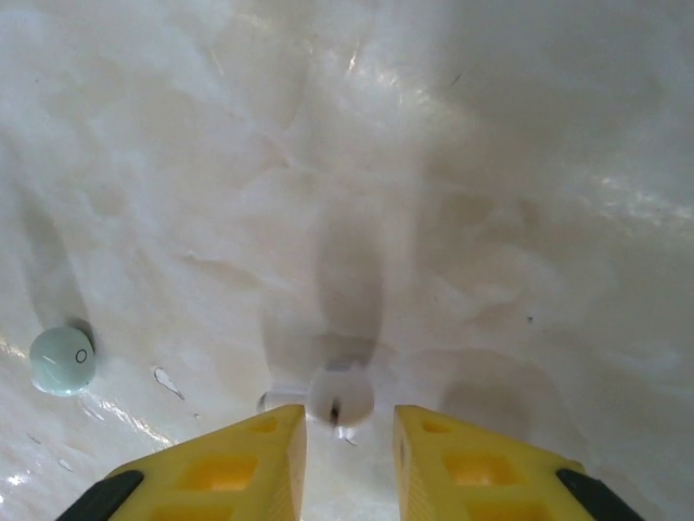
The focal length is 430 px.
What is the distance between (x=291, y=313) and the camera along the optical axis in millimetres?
105

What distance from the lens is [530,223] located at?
0.08m

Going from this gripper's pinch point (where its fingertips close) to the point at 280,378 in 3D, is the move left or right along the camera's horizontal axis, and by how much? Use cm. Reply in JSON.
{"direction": "left", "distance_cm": 1.8}

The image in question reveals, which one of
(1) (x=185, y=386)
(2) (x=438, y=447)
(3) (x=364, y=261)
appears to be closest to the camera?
(2) (x=438, y=447)

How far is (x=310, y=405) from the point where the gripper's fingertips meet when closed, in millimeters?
12

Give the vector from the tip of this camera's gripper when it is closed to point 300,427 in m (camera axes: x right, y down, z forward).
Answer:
(-0.010, -0.003, -0.008)

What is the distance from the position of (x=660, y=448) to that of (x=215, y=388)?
10.9 centimetres

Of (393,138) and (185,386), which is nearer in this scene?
(393,138)

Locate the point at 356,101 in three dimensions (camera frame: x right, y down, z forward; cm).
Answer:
(0.2, -3.1, 8.1)

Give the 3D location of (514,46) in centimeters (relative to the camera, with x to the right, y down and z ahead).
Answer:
(2.8, -3.6, 7.0)

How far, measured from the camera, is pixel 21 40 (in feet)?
0.33

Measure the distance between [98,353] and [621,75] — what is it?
0.15 meters

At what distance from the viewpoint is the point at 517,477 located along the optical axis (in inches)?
2.53

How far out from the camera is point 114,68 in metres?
0.10

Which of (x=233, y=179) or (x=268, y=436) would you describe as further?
(x=233, y=179)

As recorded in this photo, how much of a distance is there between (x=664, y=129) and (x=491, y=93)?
2.8cm

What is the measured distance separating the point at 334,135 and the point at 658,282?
0.07 meters

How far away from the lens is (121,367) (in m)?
0.13

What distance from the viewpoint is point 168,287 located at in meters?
0.11

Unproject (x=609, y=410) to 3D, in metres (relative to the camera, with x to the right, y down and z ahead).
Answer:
(0.055, 0.031, 0.088)

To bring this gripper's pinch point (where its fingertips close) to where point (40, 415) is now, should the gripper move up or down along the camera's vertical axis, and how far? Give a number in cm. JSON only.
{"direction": "down", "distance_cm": 2.1}

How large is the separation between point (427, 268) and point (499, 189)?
2.1 cm

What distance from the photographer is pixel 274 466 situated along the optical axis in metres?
0.07

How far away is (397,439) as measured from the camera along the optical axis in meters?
0.09

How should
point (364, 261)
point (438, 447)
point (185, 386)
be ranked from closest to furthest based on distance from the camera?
1. point (438, 447)
2. point (364, 261)
3. point (185, 386)
